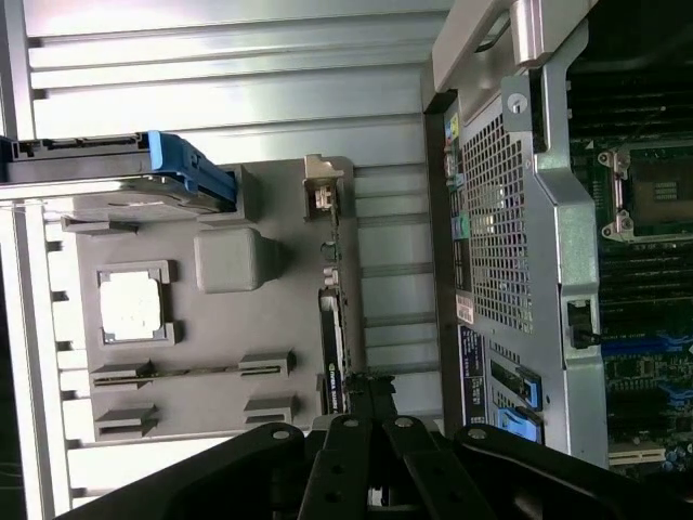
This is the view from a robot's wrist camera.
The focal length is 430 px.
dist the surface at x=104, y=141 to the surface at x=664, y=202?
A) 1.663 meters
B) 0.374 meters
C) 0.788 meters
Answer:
B) 0.374 meters
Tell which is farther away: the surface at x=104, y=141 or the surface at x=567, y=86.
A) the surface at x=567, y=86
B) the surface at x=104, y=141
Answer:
A) the surface at x=567, y=86
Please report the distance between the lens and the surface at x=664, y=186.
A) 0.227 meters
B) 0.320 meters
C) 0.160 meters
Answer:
B) 0.320 meters
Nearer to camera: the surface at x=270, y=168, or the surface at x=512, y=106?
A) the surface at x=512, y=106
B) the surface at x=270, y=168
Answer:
A) the surface at x=512, y=106
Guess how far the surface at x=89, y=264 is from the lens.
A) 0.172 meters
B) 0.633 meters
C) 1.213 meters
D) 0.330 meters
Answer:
D) 0.330 meters
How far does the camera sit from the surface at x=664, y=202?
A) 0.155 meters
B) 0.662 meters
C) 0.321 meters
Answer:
C) 0.321 meters
